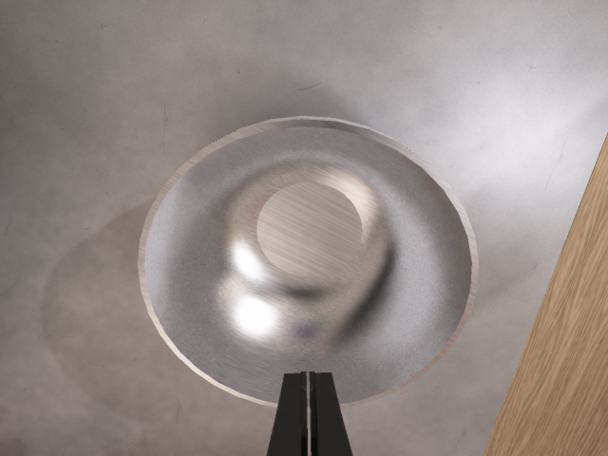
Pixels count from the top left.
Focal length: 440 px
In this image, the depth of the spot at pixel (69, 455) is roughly 35.5cm.
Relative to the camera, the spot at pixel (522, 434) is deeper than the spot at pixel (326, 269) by 125.2cm.
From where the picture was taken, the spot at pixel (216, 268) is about 25.3cm away.
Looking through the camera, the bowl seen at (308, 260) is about 26.5cm away.
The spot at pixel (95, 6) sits 21.3cm from the camera.
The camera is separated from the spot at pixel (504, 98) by 22.5cm.
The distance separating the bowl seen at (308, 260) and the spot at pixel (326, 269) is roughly 1.2cm.
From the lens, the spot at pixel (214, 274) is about 25.3cm away.
